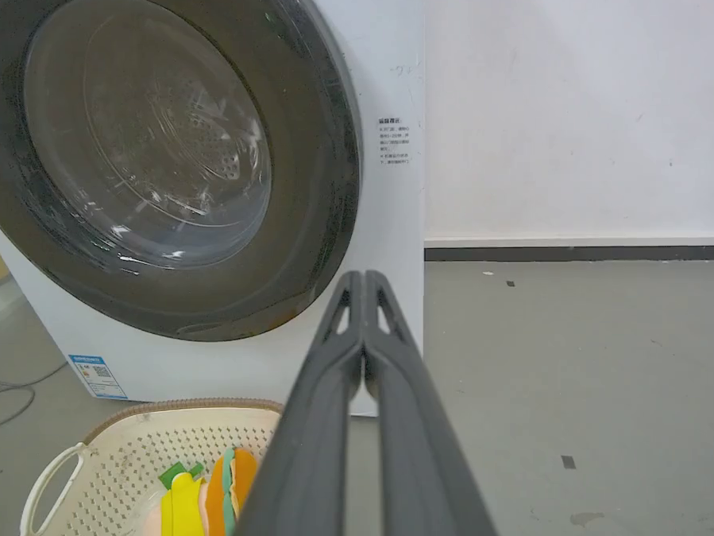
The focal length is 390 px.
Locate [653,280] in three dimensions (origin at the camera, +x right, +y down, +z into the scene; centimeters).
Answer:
(69.1, 2.9, 89.9)

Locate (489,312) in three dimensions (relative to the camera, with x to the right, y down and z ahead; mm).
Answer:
(294, 97, 870)

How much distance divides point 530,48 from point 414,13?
57.7 centimetres

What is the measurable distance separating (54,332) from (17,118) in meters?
0.359

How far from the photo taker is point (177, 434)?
55.6 centimetres

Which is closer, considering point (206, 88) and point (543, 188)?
point (206, 88)

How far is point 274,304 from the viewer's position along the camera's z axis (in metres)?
0.465

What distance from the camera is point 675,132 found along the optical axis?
806 millimetres

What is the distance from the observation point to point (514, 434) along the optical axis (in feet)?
2.034

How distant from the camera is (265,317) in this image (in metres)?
0.476

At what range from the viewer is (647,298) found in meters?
0.851

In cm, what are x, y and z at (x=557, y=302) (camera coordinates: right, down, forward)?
(44.8, 7.7, 87.4)

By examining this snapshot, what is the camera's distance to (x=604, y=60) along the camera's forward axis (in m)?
0.758

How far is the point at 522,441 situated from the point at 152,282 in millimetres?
592

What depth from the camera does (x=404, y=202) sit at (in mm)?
421

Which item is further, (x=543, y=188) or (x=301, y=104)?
(x=543, y=188)

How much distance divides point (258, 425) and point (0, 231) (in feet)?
1.473

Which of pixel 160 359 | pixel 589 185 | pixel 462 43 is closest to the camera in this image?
pixel 160 359

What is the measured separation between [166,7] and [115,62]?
13.3 cm

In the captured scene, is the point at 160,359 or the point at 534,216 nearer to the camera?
the point at 160,359

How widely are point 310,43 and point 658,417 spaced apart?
0.737m

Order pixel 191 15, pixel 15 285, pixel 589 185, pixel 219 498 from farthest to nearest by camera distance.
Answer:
pixel 15 285 → pixel 589 185 → pixel 219 498 → pixel 191 15

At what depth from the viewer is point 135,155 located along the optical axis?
49.5cm
